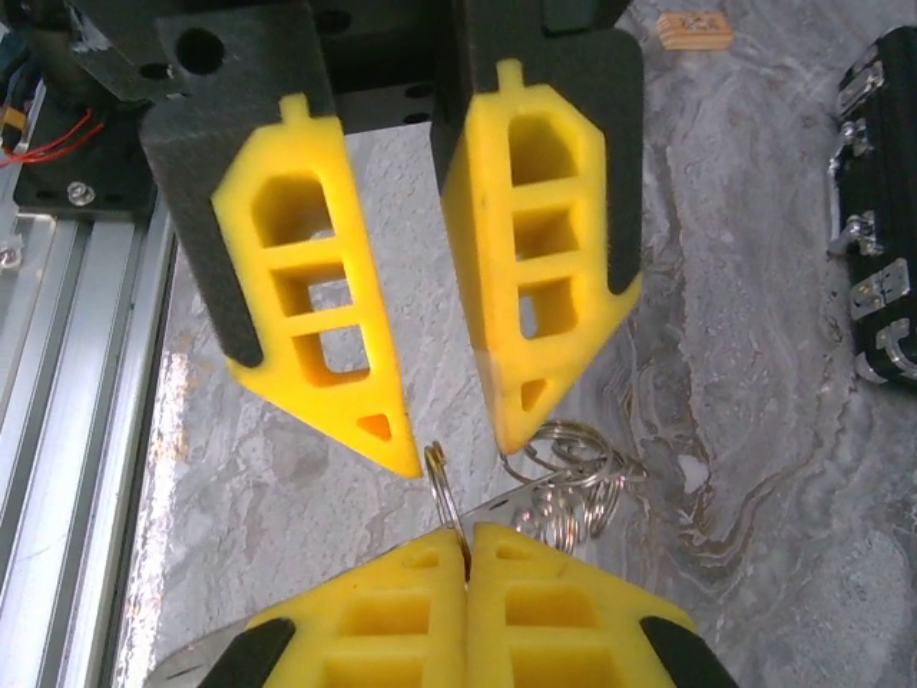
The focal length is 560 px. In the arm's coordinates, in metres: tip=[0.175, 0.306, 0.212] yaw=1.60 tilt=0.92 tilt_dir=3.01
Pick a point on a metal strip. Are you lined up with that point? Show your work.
Metal strip: at (39, 584)
Where the gripper would land if it went straight down: (384, 601)
Error right in the image ≈ -0.152 m
Error up in the image ≈ 0.009 m
Image right, in the arm's axes = (cos(yaw), sin(yaw)) = (cos(1.60), sin(1.60)) = (-0.029, 1.000)
Image up, in the arm's axes = (-sin(yaw), cos(yaw)) = (-1.000, -0.029)
Move = error right × image right + error up × image up = -0.152 × (-0.029, 1.000) + 0.009 × (-1.000, -0.029) = (-0.005, -0.152) m
Target = tip + move = (0.175, 0.306) + (-0.005, -0.152) = (0.170, 0.154) m
Distance to move = √((-0.005)² + (-0.152)²) = 0.152 m
Lined up (within 0.02 m)? 0.152 ≥ 0.02, so no
